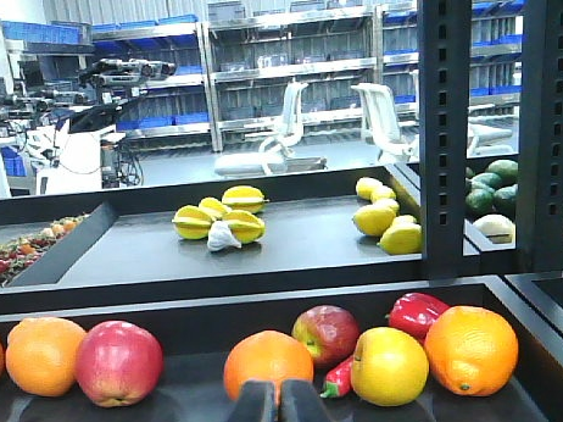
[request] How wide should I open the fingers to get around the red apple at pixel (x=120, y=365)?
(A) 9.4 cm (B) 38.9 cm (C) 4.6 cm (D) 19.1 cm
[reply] (A)
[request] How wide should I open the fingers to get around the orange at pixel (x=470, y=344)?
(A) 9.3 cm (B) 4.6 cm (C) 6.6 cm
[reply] (A)
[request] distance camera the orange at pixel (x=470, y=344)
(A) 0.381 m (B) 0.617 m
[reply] (B)
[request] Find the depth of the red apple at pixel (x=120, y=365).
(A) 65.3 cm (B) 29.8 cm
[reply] (A)
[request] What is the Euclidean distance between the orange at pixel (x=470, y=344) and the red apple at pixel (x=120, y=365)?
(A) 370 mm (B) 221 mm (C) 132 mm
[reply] (A)
